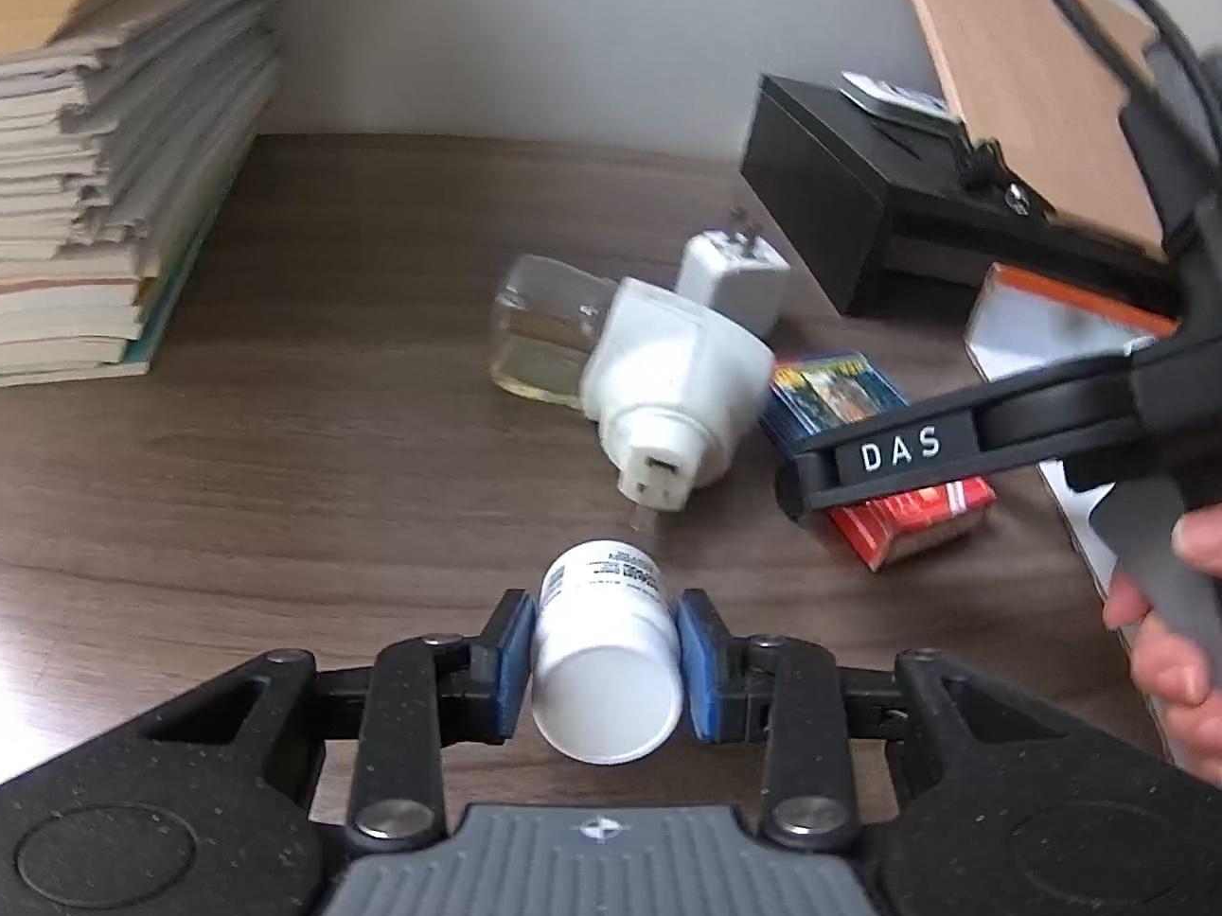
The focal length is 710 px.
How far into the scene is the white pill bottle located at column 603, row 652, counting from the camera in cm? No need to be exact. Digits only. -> 12
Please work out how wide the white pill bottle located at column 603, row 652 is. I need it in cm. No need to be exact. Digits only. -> 3
